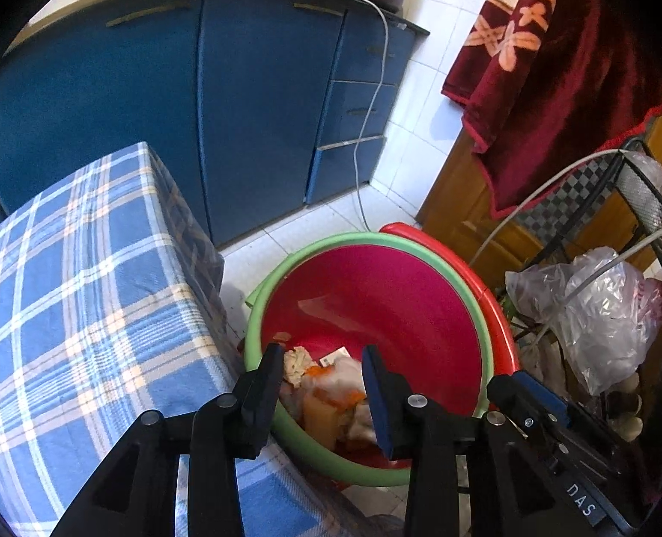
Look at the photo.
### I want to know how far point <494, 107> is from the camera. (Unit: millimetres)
421 millimetres

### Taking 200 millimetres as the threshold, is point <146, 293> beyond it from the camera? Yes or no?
no

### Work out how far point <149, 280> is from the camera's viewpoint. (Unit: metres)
0.134 metres

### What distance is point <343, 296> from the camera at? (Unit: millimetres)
345 millimetres

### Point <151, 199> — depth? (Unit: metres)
0.172 metres

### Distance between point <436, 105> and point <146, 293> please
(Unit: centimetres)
102.9 centimetres

